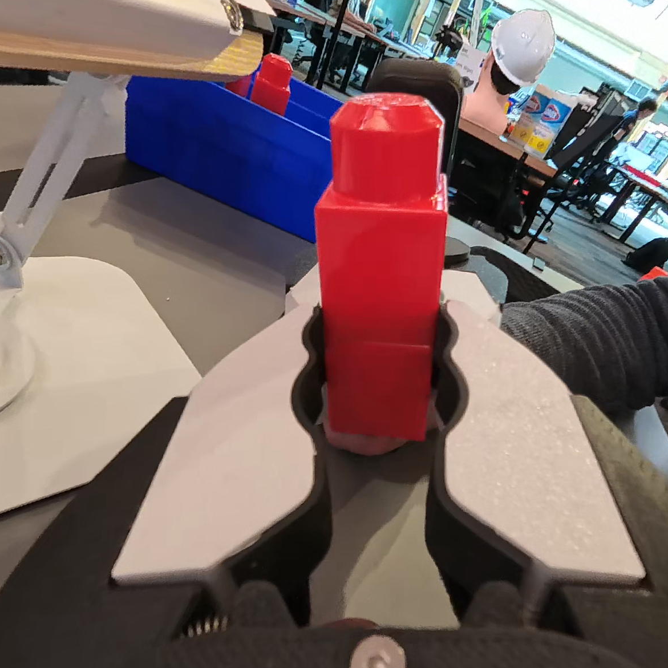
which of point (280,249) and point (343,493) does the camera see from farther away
point (280,249)
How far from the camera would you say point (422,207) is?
106mm
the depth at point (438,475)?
73mm
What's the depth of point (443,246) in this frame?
110mm
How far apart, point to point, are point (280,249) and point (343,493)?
264mm
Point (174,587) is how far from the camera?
62mm
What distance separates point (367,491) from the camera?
255mm
